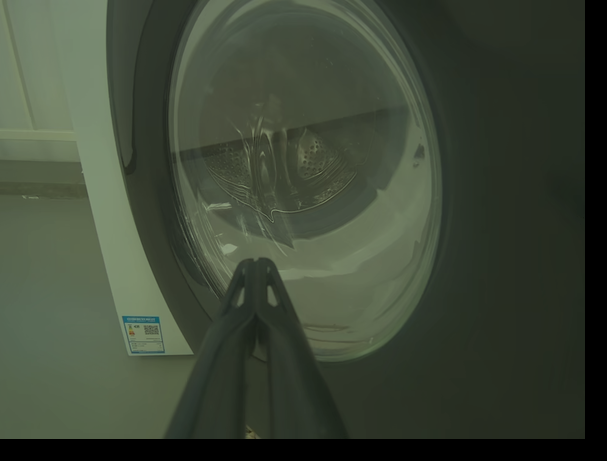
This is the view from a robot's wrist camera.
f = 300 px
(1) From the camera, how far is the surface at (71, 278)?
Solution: 74.5cm
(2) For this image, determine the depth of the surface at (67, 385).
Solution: 51.7cm
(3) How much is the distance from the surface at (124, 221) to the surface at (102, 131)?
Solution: 13.1cm
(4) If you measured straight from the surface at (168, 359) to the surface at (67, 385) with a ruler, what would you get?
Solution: 18.5cm
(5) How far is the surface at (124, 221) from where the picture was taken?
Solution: 42.2cm
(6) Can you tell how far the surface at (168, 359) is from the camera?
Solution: 59.7cm
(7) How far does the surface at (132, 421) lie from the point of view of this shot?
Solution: 49.0cm
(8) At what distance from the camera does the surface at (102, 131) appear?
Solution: 36.3cm
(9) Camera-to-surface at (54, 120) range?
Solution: 98.4cm
